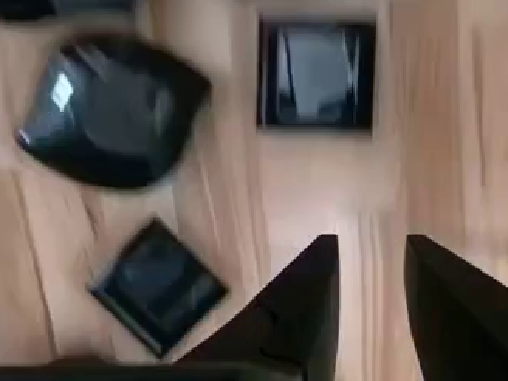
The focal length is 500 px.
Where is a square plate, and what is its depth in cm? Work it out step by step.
Pixel: (316, 75)
Edge pixels: (259, 72), (374, 75)
Size in pixels = sqrt((374 - 259)**2 + (75 - 72)**2) = 115 px
Actual size ~ 6.3 cm
Depth = focal length * actual size / size in pixels = 500 * 6.3 / 115 = 27.4 cm
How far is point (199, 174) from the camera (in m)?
0.288
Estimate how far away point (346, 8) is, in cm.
27.1
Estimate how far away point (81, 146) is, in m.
0.276
